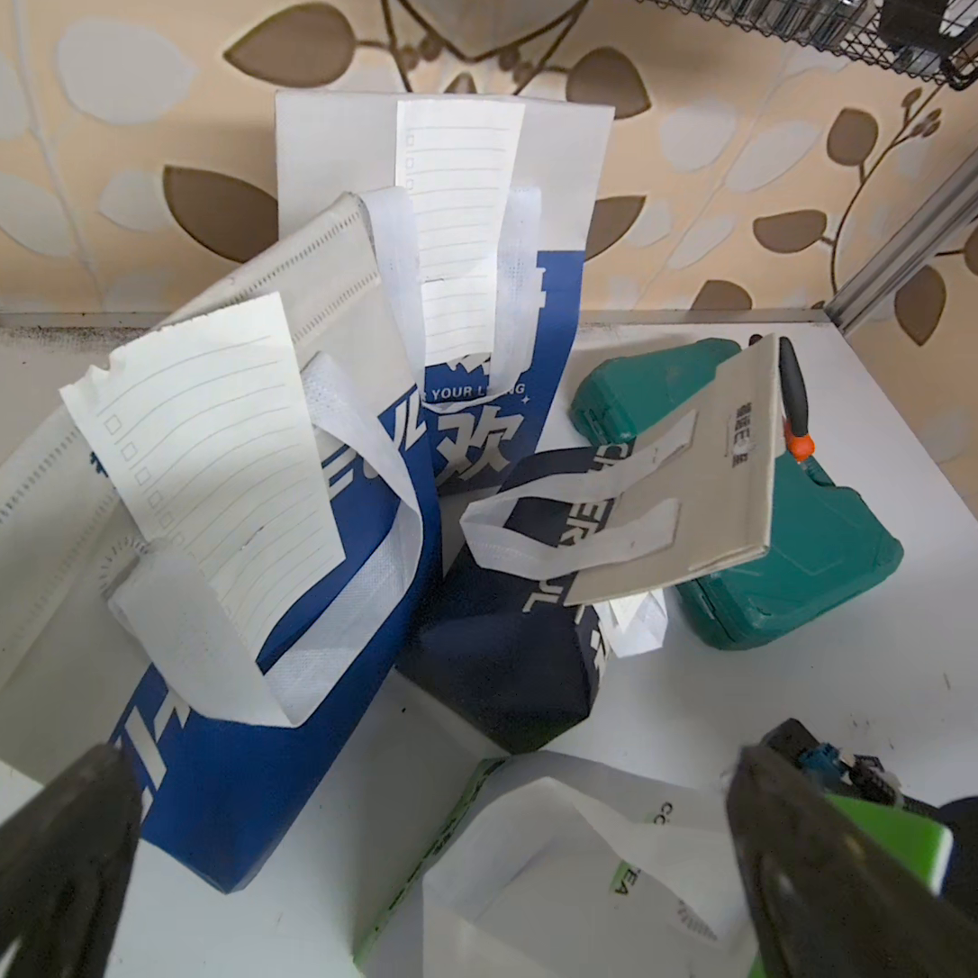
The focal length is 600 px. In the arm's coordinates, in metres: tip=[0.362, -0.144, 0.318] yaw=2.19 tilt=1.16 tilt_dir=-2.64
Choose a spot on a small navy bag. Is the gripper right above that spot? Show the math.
Small navy bag: at (497, 654)
Going straight down, the gripper lands at: (291, 904)
Gap right in the picture ~ 0.086 m
Gap up in the picture ~ 0.096 m
Picture right, in the arm's axes = (cos(yaw), sin(yaw)) = (cos(2.19), sin(2.19)) = (-0.580, 0.814)
Picture up, in the arm's axes = (-sin(yaw), cos(yaw)) = (-0.814, -0.580)
Move = gap right * picture right + gap up * picture up = 0.086 * (-0.580, 0.814) + 0.096 * (-0.814, -0.580) = (-0.128, 0.014) m
New position = tip + move = (0.362, -0.144) + (-0.128, 0.014) = (0.234, -0.130) m
Distance to move = sqrt((-0.128)**2 + 0.014**2) = 0.129 m
Lined up (within 0.02 m)? 0.129 >= 0.02, so no
